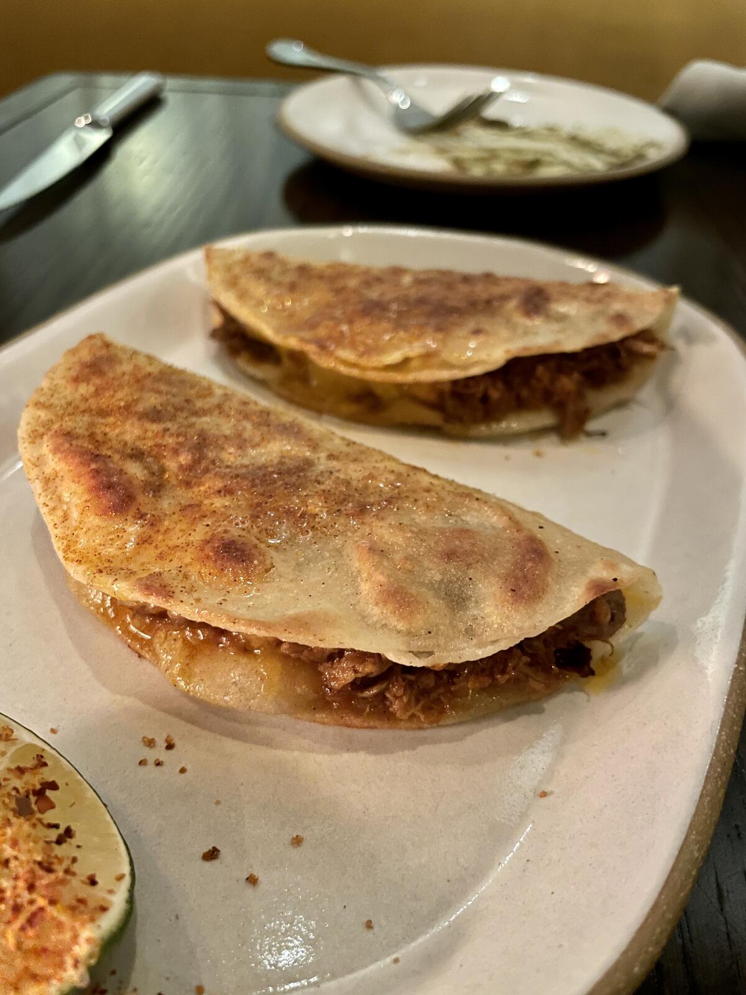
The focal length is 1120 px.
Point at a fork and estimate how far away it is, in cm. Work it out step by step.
Location: (391, 89)
Opposite edges: (266, 50), (477, 115)
Size in pixels = sqrt((477 - 266)^2 + (115 - 50)^2) = 221 px
Real size ≈ 10.5 cm
Distance = focal length * real size / size in pixels = 1120 * 10.5 / 221 = 53.2 cm
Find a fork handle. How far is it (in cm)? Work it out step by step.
Location: (322, 62)
Opposite edges: (267, 46), (395, 84)
Size in pixels = sqrt((395 - 267)^2 + (84 - 46)^2) = 134 px
Real size ≈ 6.7 cm
Distance = focal length * real size / size in pixels = 1120 * 6.7 / 134 = 56.0 cm
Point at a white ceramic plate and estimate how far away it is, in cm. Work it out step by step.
Location: (527, 102)
Opposite edges: (280, 119), (682, 129)
Size in pixels = sqrt((682 - 280)^2 + (129 - 119)^2) = 402 px
Real size ≈ 18.8 cm
Distance = focal length * real size / size in pixels = 1120 * 18.8 / 402 = 52.4 cm
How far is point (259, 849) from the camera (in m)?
0.28
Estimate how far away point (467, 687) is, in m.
0.30
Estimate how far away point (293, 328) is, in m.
0.38
